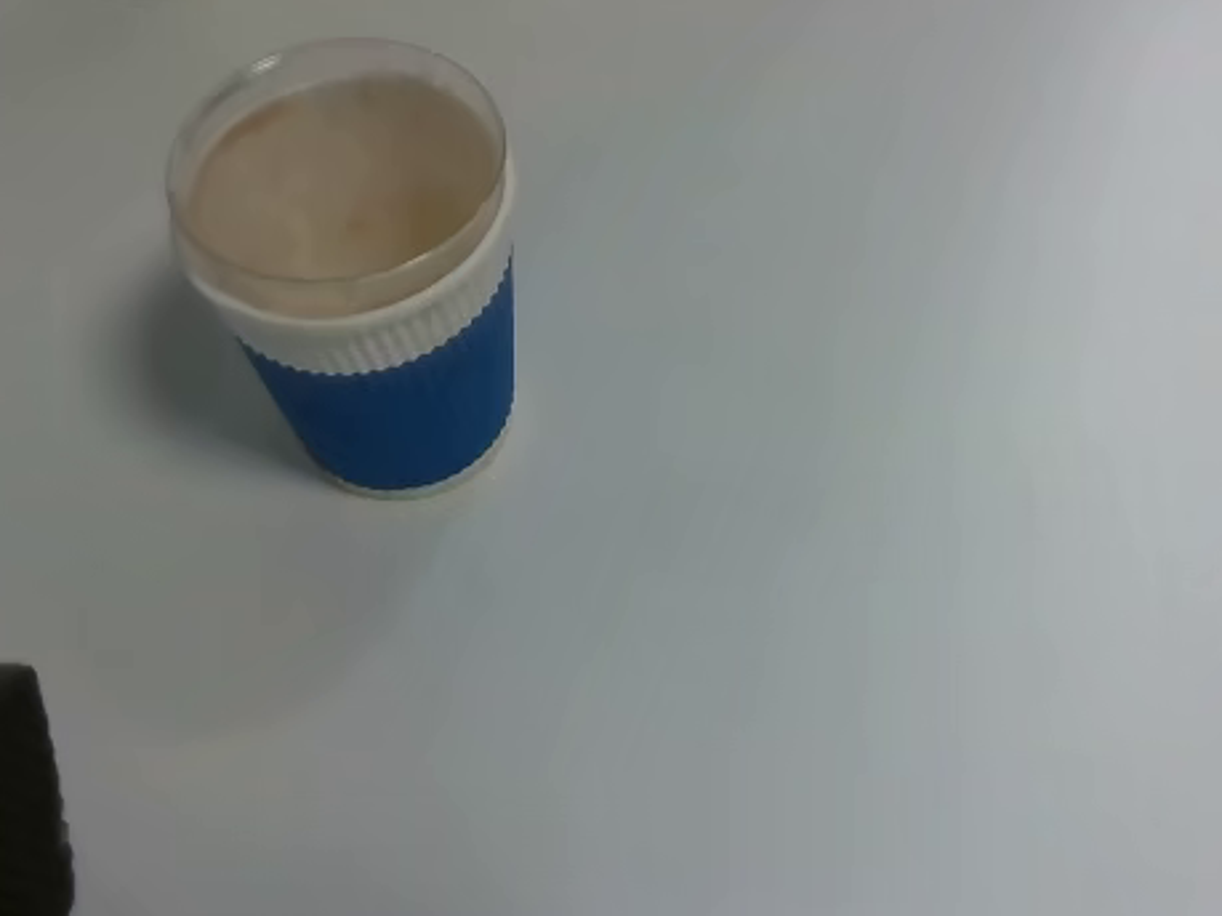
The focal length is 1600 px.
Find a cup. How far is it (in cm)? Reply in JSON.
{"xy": [387, 368], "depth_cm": 34.5}
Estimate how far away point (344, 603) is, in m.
0.381
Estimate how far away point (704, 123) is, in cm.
48.1
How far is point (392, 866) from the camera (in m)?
0.342
